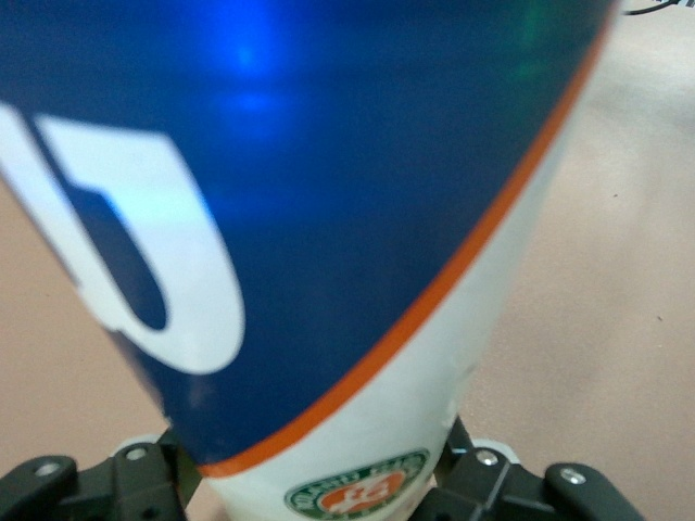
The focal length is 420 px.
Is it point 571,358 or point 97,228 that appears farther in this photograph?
point 571,358

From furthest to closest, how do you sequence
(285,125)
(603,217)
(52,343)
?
(603,217)
(52,343)
(285,125)

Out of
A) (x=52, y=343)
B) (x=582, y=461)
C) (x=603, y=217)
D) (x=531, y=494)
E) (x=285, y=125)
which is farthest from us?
(x=603, y=217)

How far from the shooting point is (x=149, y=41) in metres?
0.06

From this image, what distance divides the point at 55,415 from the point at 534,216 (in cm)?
30.2

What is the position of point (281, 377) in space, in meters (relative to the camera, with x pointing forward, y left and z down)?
(0.077, 0.013, 0.021)

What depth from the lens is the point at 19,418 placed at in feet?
0.67

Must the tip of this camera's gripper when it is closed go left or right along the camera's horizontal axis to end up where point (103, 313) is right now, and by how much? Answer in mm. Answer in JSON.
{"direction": "left", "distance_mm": 44}

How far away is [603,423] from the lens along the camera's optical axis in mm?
211

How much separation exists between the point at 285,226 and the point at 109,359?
206mm

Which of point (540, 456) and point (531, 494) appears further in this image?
point (540, 456)

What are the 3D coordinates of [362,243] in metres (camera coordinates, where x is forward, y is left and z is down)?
(0.077, -0.002, -0.004)

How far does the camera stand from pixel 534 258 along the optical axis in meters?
0.29

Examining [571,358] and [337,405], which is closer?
[337,405]

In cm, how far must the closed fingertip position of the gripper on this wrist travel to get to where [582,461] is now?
12.8

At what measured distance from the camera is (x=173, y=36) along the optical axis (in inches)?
2.46

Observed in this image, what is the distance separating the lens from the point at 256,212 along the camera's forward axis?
0.07m

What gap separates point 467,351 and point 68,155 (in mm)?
166

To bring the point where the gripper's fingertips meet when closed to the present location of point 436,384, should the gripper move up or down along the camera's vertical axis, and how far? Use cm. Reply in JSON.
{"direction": "up", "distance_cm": 3.6}

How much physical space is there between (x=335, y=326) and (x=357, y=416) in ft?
0.05

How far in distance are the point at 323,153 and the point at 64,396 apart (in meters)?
0.22

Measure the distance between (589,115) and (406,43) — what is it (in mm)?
475

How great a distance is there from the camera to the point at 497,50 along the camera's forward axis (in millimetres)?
98

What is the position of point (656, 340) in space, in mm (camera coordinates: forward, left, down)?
(247, -181, 45)

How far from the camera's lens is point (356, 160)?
0.07m

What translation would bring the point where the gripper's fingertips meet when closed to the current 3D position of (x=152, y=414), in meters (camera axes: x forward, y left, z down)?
(0.043, 0.088, 0.012)

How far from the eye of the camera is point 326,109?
68mm
